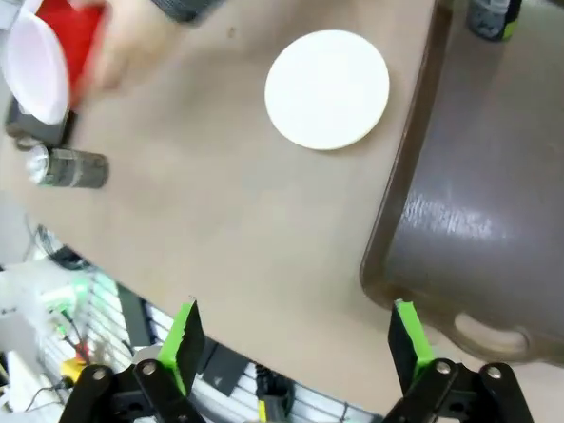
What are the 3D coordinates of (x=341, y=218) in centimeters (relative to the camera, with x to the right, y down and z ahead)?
(5.8, 0.6, 33.2)

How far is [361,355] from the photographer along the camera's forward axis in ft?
1.061

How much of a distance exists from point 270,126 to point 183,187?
0.425ft

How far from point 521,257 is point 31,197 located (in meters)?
0.757

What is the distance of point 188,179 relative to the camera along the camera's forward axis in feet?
1.309

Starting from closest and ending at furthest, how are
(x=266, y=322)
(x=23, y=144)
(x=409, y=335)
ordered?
(x=409, y=335) → (x=266, y=322) → (x=23, y=144)

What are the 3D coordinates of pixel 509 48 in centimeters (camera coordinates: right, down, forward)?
(22.4, -16.2, 26.3)

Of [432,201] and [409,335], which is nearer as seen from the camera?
[409,335]

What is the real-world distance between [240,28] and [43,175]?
0.987 feet

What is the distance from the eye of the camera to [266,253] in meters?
0.361

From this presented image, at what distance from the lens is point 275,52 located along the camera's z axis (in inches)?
14.17

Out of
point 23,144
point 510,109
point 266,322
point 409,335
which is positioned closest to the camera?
point 409,335

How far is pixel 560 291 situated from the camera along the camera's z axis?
24.8cm

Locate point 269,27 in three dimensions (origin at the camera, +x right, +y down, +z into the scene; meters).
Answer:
(-0.015, -0.214, 0.363)

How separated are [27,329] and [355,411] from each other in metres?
0.940

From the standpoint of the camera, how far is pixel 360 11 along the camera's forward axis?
323 millimetres

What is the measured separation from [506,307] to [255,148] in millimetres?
304

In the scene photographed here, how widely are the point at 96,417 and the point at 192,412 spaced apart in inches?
1.16

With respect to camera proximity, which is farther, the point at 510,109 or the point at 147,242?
the point at 147,242

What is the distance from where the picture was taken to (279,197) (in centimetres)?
35.7

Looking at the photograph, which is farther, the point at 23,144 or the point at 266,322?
the point at 23,144

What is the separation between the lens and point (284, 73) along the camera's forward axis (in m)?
0.303

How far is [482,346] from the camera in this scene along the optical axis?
264mm
